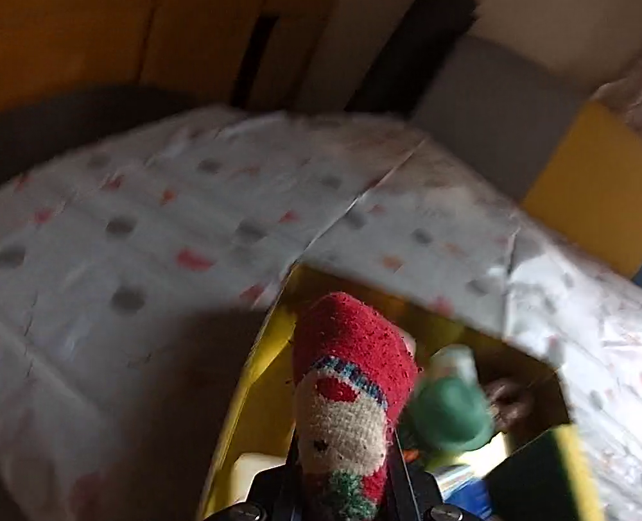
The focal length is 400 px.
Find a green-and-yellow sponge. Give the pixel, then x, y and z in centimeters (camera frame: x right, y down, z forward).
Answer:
(545, 481), at (16.5, 15.5, 22.0)

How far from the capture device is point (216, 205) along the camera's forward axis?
1.416 feet

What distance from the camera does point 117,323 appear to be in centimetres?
27.4

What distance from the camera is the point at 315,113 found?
57.16 inches

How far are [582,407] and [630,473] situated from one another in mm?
119

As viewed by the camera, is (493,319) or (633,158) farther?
(633,158)

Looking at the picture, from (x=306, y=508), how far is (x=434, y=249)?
46.5 centimetres

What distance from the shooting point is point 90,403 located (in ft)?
0.716

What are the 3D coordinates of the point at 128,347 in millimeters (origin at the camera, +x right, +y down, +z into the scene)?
(-143, 59, 262)

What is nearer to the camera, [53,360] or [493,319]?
[53,360]

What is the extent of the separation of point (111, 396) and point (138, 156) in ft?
1.130

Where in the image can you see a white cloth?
(95, 243)

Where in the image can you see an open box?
(250, 371)

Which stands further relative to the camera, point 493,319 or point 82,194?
point 493,319

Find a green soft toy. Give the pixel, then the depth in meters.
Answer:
(449, 410), 0.264 meters

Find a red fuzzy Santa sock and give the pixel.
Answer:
(348, 417)

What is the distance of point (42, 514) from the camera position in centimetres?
15.7

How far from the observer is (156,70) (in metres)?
0.813

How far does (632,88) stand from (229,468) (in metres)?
1.327

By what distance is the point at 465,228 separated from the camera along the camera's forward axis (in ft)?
1.934

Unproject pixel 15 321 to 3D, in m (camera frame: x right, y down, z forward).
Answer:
(-0.241, 0.034, 0.240)

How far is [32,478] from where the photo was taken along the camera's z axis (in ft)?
0.556
